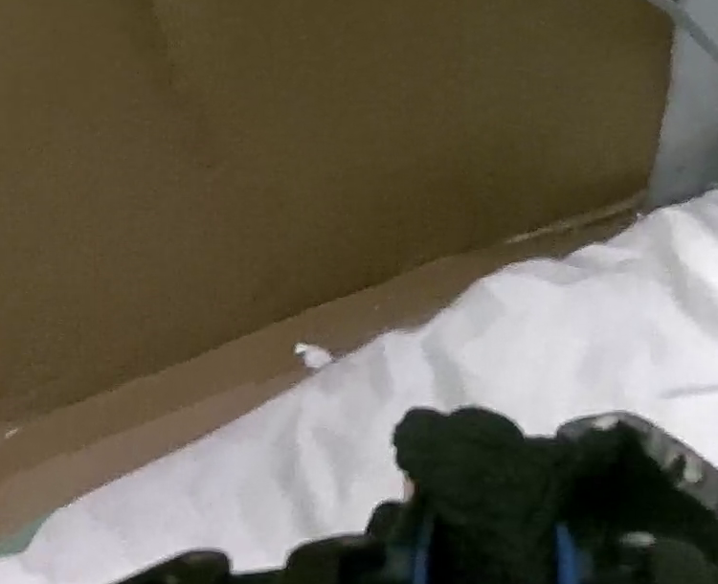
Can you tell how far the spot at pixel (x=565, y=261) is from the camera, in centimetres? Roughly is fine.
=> 31 centimetres.
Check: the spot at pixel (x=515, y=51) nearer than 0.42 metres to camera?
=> yes
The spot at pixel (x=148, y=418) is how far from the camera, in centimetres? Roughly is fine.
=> 34 centimetres, roughly.
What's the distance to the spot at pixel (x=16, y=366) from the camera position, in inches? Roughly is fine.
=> Its depth is about 13 inches.
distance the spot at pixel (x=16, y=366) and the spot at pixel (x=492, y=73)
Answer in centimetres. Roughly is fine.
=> Straight line: 28 centimetres.
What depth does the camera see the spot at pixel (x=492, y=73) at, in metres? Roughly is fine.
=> That's 0.31 metres.
